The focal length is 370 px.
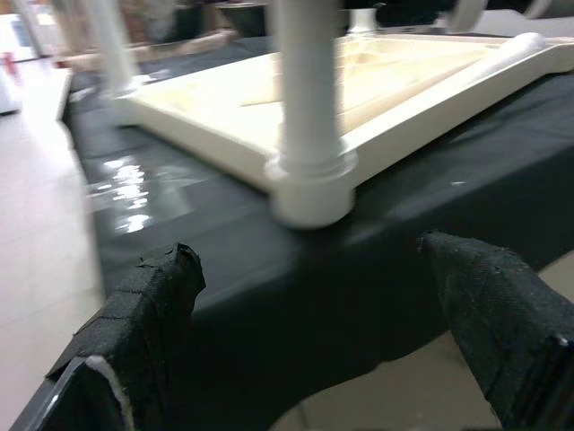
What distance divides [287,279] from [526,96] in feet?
1.21

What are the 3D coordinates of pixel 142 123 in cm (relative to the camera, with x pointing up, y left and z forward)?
(10.3, 16.7, 41.1)

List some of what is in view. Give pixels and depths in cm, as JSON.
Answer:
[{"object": "socket", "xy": [313, 193], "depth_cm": 20.3}]

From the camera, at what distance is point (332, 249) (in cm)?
19.9

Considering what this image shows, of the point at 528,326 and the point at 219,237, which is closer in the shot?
the point at 528,326

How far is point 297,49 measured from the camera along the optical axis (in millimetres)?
174

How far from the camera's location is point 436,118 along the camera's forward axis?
29.2cm

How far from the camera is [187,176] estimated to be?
0.962 ft

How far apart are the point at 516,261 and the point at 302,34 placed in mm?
141

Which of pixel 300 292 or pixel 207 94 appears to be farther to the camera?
pixel 207 94

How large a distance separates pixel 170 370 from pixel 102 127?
0.42 m

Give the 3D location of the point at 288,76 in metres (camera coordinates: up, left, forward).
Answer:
(0.069, 0.001, 0.182)

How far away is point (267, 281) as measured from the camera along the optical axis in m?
0.18

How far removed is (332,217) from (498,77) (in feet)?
0.84

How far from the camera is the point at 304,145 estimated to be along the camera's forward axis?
0.20 metres

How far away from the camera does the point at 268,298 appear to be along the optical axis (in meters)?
0.18

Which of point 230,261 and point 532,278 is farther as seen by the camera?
point 230,261

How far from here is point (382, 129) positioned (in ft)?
0.82
